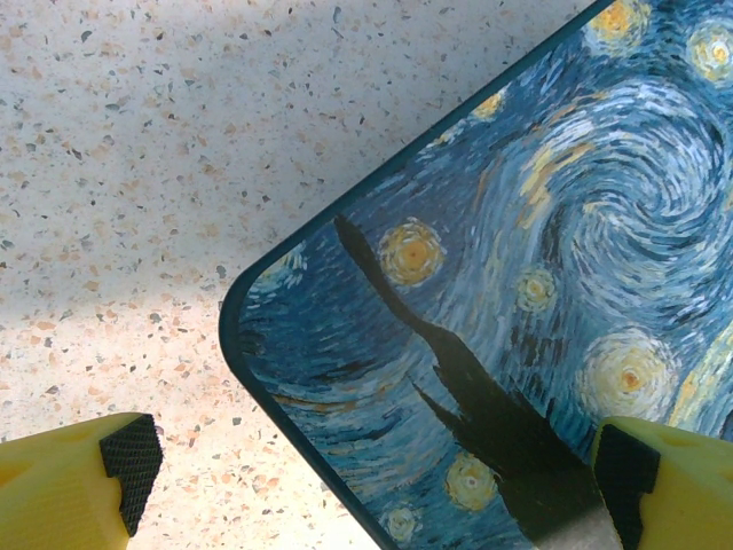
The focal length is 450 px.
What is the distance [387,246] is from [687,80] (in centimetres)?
7.7

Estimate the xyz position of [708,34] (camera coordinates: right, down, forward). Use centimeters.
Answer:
(7.6, -5.3, 9.9)

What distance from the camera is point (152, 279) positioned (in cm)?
15.1

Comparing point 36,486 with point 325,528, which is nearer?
point 36,486

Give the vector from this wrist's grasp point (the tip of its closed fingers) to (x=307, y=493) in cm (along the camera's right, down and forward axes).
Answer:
(-2.2, 4.3, 6.3)

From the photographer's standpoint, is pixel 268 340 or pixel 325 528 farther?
pixel 325 528

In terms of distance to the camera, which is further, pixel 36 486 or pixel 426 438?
pixel 426 438

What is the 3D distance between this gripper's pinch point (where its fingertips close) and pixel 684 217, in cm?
8.3

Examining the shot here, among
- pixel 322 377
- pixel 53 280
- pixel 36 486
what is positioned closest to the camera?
pixel 36 486

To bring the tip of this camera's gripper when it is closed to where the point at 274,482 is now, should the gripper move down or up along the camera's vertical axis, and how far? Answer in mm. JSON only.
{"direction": "down", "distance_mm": 39}

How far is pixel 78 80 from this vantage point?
0.149m

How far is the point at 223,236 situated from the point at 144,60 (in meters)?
0.067

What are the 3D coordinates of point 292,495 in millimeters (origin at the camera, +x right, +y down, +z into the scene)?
(-26, 78, 156)

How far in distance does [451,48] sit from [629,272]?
0.117 meters

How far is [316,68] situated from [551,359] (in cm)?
12.9

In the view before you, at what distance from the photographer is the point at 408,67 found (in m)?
0.167

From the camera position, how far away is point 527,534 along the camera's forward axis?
0.090 meters

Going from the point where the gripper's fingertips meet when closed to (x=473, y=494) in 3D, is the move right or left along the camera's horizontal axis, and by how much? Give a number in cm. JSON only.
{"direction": "right", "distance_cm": 2.0}

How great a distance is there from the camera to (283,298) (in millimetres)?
83

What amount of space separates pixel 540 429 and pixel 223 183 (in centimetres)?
12.4

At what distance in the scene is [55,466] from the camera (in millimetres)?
67

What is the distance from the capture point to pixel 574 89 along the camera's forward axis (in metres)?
0.092

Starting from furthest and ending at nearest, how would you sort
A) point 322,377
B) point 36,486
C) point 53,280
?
point 53,280 > point 322,377 > point 36,486

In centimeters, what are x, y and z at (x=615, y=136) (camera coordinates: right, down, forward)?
(5.3, -2.9, 9.4)

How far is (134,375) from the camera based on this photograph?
0.488 feet

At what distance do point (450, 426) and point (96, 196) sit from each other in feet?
0.445

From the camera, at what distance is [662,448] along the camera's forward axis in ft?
0.241
